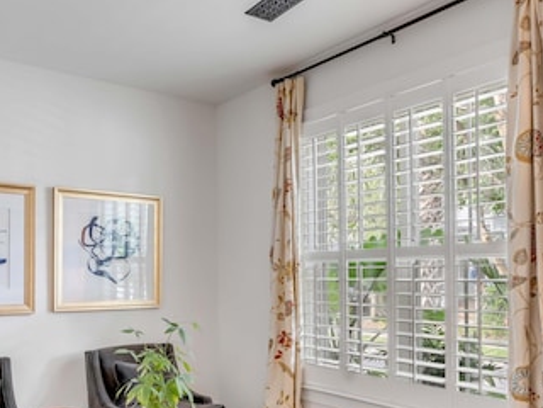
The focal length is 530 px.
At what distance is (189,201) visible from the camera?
468 centimetres

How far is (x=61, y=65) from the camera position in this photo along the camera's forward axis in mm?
3856

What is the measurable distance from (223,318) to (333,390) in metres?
1.34

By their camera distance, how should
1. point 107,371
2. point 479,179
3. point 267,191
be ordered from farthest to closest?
point 267,191, point 107,371, point 479,179

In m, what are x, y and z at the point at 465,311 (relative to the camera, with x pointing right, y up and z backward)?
(1.04, -0.60, -3.07)

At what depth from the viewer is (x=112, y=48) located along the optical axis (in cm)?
365

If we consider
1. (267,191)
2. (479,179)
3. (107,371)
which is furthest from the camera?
(267,191)

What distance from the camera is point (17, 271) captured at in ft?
11.6

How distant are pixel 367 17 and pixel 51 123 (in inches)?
89.9

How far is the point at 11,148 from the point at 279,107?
78.9 inches

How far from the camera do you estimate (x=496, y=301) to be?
296 centimetres

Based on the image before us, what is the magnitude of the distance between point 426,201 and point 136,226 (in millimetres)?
2213

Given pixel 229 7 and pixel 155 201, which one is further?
pixel 155 201

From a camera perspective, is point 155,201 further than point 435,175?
Yes

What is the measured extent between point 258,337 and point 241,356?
0.28m

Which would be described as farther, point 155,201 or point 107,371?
point 155,201

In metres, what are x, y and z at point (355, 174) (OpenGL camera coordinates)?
(0.53, 0.18, -3.73)

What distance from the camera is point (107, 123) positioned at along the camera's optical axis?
13.8 feet

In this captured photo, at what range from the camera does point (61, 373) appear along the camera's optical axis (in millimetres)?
3674

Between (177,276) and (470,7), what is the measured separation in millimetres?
2800

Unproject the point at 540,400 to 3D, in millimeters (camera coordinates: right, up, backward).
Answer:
(1224, -918, -2611)

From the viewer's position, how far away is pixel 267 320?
14.0 ft

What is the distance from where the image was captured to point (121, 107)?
4325 mm
